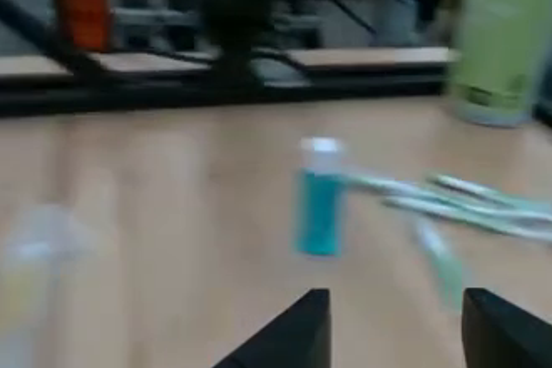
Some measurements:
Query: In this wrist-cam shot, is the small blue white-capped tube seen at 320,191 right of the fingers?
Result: no
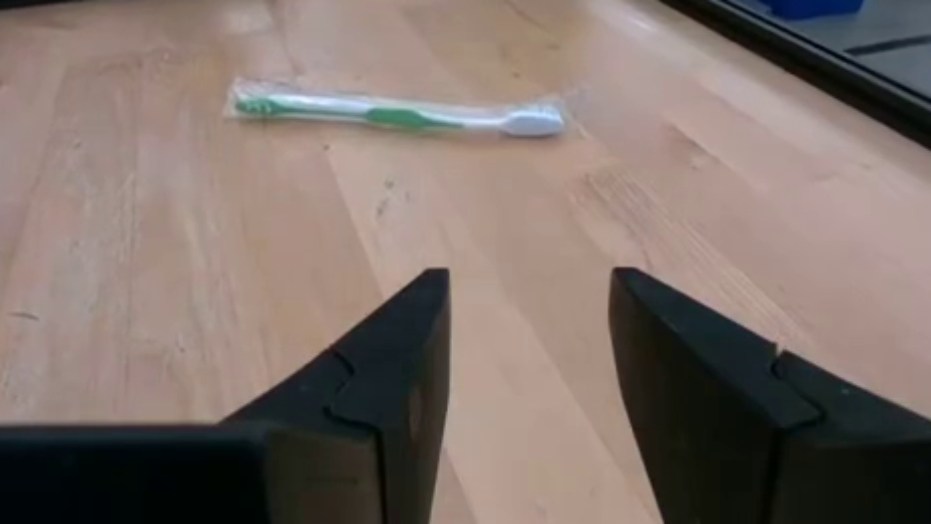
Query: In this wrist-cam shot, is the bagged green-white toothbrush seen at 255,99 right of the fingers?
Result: no
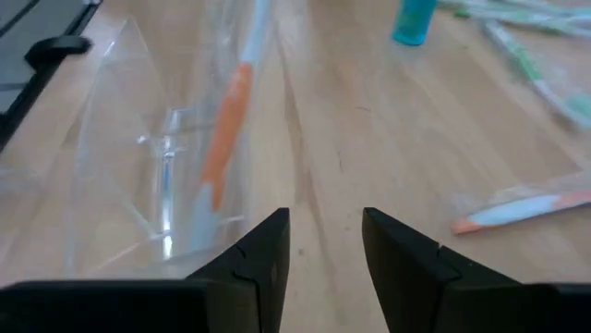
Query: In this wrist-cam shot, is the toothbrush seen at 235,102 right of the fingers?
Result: no
